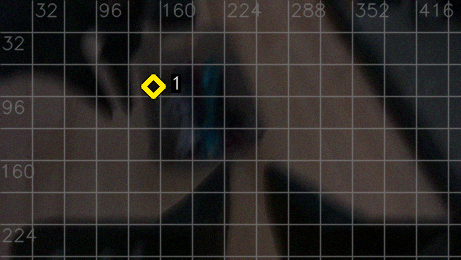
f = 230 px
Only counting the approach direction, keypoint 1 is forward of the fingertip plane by 0.288 m.
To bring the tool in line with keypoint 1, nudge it left.
